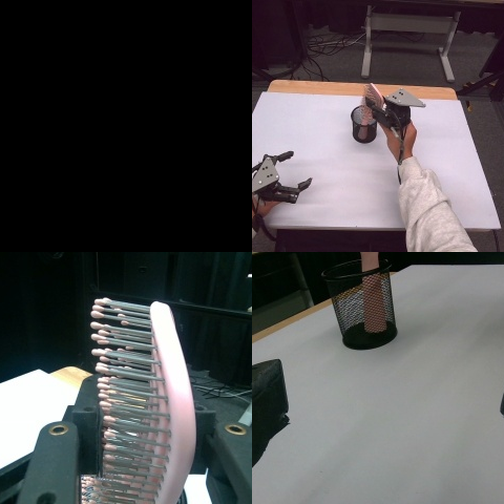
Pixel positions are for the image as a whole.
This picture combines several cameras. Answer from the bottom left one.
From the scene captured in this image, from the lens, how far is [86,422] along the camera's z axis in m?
0.077

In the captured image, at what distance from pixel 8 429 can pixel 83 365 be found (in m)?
1.154

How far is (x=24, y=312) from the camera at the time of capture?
116.3cm

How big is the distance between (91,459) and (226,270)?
193.1 centimetres

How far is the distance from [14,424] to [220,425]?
1.253ft

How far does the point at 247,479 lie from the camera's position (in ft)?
0.178

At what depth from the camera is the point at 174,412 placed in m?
0.070

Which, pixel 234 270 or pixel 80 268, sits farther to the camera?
pixel 234 270

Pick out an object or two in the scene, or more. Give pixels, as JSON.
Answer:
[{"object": "pink brush", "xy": [165, 398]}]

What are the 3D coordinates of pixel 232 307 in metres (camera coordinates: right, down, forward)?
(0.786, -0.524, 1.719)

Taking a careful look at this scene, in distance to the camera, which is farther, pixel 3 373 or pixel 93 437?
pixel 3 373

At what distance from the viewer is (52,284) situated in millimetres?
1242

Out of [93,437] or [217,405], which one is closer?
[93,437]

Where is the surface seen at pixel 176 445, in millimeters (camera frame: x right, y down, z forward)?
(15, 21, 70)

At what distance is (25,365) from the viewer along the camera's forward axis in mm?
1264

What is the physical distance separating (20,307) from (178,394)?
49.62 inches

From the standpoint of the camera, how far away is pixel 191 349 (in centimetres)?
202.5

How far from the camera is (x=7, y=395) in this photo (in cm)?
45.6
